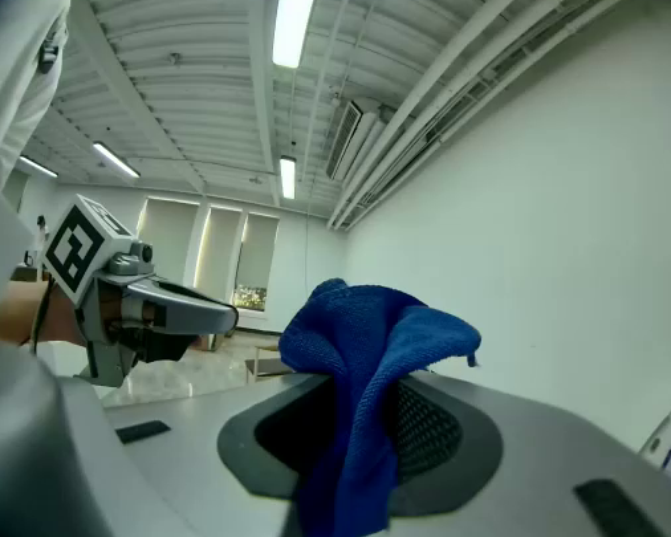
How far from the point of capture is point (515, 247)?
787 mm

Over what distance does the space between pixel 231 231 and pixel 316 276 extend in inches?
83.79

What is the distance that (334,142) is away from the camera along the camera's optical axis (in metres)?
2.048

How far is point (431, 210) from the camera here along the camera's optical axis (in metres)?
1.608

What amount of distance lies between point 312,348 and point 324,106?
7.684 ft

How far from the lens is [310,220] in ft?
14.781

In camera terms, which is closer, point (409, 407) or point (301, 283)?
point (409, 407)

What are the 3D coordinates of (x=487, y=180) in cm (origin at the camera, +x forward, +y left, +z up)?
(101.0, -95.7, 57.2)

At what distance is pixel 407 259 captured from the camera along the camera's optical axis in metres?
1.886

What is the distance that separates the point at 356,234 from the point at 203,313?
3.937 metres

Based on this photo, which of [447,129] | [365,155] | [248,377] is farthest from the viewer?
[365,155]

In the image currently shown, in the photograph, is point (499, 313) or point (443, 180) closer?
point (499, 313)

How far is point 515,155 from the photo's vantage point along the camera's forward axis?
2.596 ft

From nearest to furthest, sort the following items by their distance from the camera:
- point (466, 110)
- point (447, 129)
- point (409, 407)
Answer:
point (409, 407)
point (466, 110)
point (447, 129)

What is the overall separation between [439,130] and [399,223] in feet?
3.464

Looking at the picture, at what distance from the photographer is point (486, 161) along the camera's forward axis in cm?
102.1

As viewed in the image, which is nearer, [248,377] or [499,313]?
[499,313]

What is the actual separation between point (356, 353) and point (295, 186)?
3.354 meters

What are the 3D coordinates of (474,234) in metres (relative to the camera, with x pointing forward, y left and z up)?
(1.092, -0.879, 0.226)

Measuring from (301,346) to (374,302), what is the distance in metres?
0.046

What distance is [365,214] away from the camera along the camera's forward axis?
139.82 inches

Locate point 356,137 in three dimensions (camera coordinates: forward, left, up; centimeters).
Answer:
(180.2, -18.2, 132.3)

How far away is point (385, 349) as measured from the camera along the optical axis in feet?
0.323
